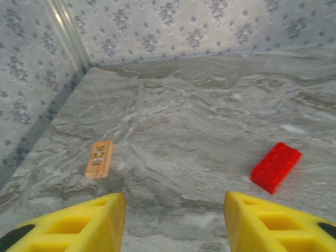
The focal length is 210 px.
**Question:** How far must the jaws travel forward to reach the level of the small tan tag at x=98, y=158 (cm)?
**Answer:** 18.4 centimeters.

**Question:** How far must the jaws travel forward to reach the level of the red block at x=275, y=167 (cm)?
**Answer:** 13.0 centimeters.

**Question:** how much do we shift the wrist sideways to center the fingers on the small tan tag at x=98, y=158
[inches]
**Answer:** Left by 4.3 inches.

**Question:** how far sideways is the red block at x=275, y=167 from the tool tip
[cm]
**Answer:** Right by 12.2 centimeters.

